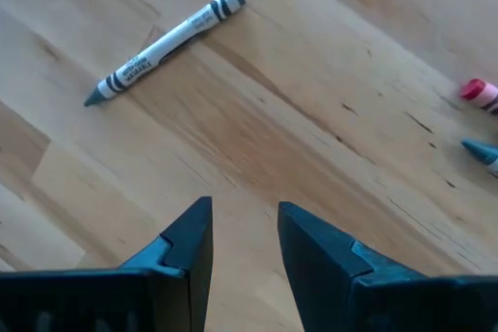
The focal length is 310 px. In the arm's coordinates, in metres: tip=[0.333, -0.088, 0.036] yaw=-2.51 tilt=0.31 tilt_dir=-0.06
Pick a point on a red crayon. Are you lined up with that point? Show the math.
Red crayon: pixel (482, 92)
Spot straight below the gripper: (267, 183)
Error right in the picture ≈ 0.083 m
Error up in the picture ≈ 0.043 m
Picture right, in the arm's axes = (cos(yaw), sin(yaw)) = (cos(-2.51), sin(-2.51)) = (-0.807, -0.590)
Picture up, in the arm's axes = (-sin(yaw), cos(yaw)) = (0.590, -0.807)
Move = error right × picture right + error up × picture up = 0.083 × (-0.807, -0.590) + 0.043 × (0.590, -0.807) = (-0.042, -0.084) m
New position = tip + move = (0.333, -0.088) + (-0.042, -0.084) = (0.291, -0.172) m
Distance to move = √((-0.042)² + (-0.084)²) = 0.094 m
Lined up (within 0.02 m)? 0.094 ≥ 0.02, so no
